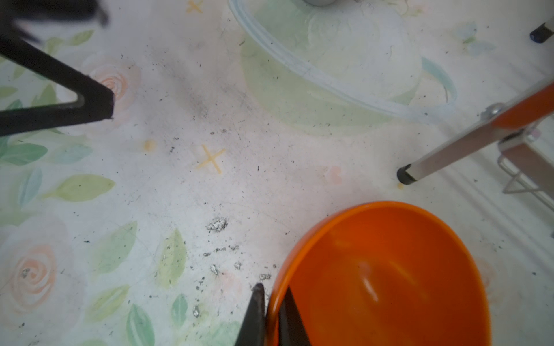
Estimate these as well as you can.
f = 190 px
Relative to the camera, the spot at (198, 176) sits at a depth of 0.18 metres.
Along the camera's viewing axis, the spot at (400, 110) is 0.20 metres out.
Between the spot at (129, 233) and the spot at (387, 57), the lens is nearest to the spot at (129, 233).
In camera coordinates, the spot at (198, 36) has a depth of 0.22 metres.
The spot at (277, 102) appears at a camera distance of 0.20 metres.
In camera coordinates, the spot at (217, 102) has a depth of 0.20 metres.
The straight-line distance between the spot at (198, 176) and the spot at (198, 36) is 0.16 metres.
